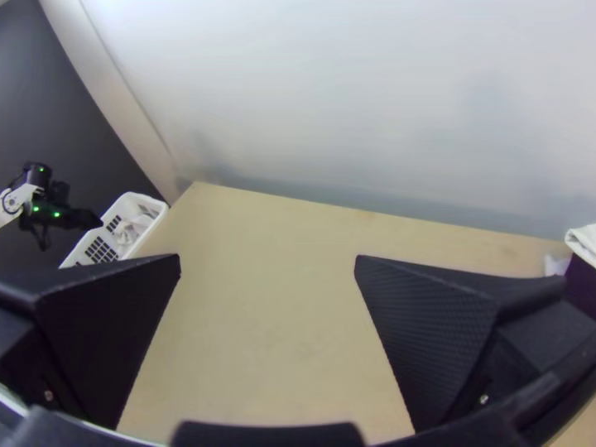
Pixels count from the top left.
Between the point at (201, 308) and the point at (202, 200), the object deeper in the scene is the point at (202, 200).
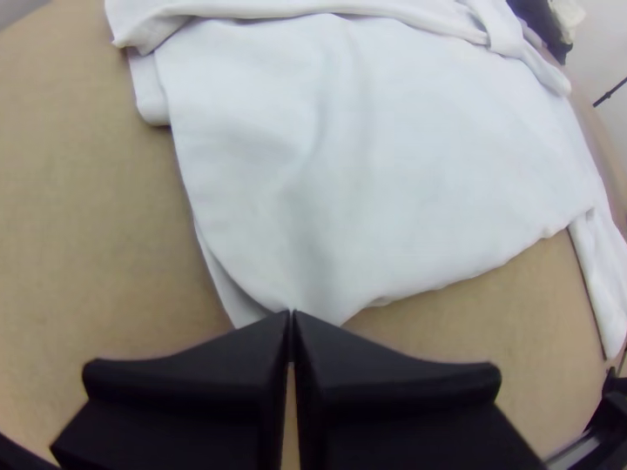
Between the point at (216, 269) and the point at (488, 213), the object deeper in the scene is the point at (488, 213).
